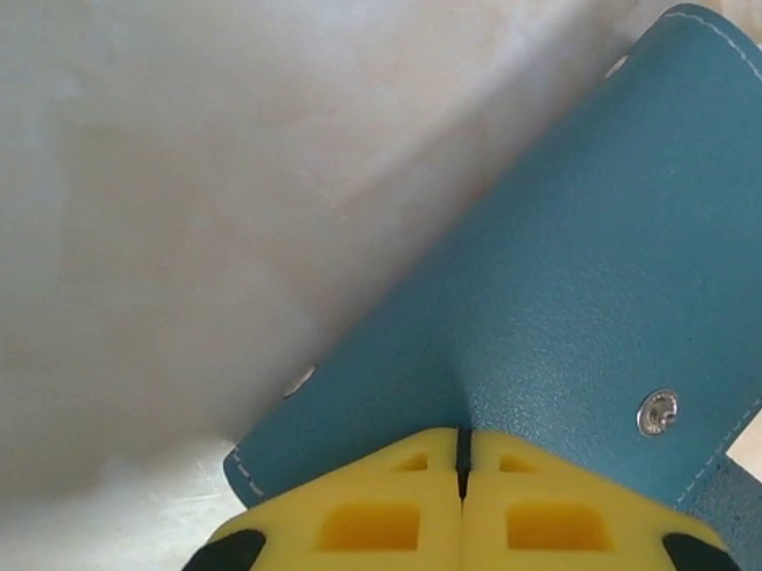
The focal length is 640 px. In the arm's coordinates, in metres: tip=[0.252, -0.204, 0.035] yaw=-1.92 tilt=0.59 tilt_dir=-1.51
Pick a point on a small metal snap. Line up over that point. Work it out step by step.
Small metal snap: at (657, 413)
Going straight down, the gripper lands at: (395, 398)
Gap right in the image: about 0.036 m
Gap up in the image: about -0.001 m
Image right, in the arm's axes = (cos(yaw), sin(yaw)) = (cos(-1.92), sin(-1.92)) = (-0.342, -0.940)
Image up, in the arm's axes = (-sin(yaw), cos(yaw)) = (0.940, -0.342)
Move = gap right * image right + gap up * image up = 0.036 * (-0.342, -0.940) + (-0.001) * (0.940, -0.342) = (-0.013, -0.033) m
New position = tip + move = (0.252, -0.204) + (-0.013, -0.033) = (0.239, -0.237) m
Length of the move = sqrt((-0.013)^2 + (-0.033)^2) = 0.035 m
Lined up to begin with (within 0.02 m)? 0.035 >= 0.02, so no
